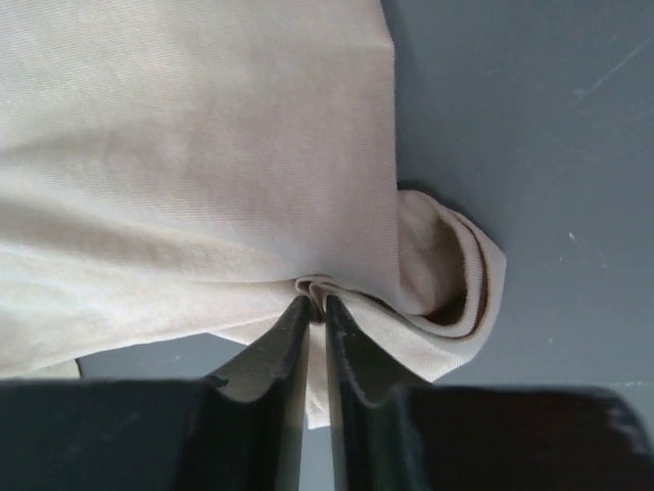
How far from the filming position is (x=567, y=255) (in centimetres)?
12.7

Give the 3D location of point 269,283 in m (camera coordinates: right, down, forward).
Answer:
(-0.021, 0.013, 0.148)

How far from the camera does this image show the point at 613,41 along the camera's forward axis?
95 mm

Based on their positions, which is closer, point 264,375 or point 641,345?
point 264,375

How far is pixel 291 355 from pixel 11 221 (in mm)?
137

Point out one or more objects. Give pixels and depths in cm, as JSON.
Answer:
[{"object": "beige t-shirt", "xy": [204, 153], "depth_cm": 12.5}]

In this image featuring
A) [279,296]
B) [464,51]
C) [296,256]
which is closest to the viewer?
[464,51]

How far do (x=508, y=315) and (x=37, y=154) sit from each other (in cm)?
18.0

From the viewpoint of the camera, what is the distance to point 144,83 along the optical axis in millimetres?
125

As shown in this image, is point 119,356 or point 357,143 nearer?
point 357,143

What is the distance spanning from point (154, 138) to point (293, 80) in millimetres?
51

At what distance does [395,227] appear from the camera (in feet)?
0.390

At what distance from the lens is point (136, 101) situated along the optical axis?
12.9 centimetres

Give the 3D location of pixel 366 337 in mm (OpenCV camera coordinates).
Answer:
(10, 22, 102)

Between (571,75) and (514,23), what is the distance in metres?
0.020

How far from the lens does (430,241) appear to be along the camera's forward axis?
12.7cm

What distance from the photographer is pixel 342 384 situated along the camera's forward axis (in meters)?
0.074

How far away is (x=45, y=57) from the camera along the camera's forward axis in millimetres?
129
